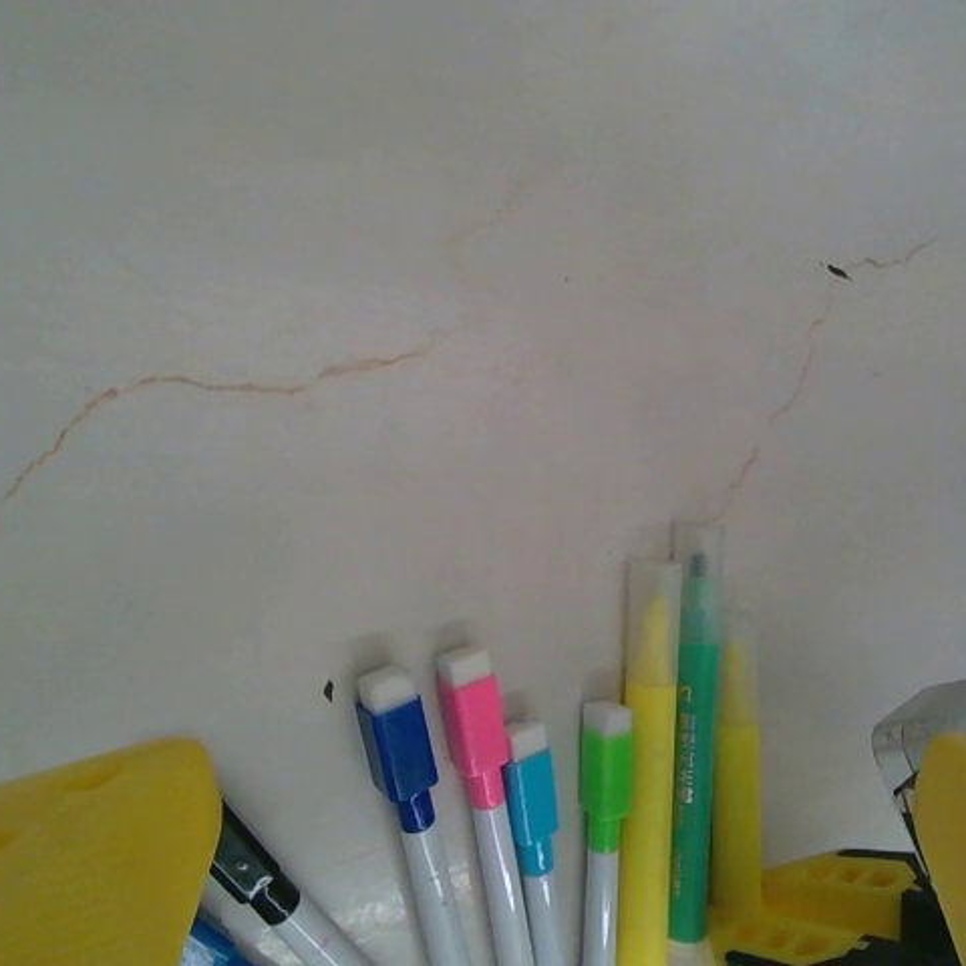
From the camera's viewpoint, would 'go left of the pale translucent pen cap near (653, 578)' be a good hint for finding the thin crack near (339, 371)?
Yes
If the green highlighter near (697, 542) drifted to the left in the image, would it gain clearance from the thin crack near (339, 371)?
No
